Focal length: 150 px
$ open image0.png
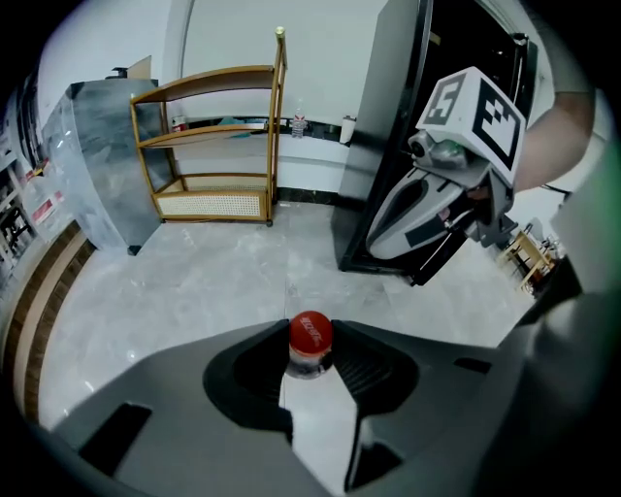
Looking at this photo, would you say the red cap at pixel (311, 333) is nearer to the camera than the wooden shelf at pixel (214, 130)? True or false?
true

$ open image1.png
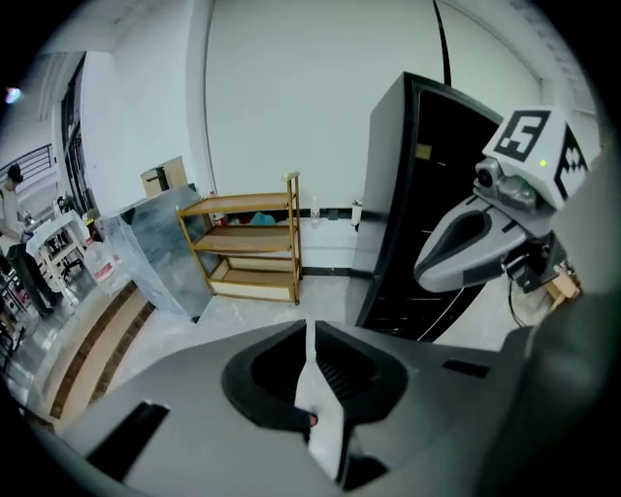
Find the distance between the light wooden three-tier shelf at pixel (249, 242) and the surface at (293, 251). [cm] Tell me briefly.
That's roughly 29.9 cm.

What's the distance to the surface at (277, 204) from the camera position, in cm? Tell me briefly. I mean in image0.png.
94.2 cm or so.

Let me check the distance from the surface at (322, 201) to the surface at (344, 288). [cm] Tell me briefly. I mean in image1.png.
It's about 69.6 cm.

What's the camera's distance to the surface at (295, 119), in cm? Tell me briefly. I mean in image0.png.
That's 69.0 cm.

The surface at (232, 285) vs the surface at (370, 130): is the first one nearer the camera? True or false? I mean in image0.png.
false

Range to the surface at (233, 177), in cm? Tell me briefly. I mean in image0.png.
81.5 cm or so.

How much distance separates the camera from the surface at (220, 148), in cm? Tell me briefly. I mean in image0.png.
The surface at (220, 148) sits about 69.1 cm away.

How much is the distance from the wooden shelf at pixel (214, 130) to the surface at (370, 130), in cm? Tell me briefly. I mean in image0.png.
My estimate is 56.9 cm.

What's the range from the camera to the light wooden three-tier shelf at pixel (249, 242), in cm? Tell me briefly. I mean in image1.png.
Its depth is about 86.0 cm.

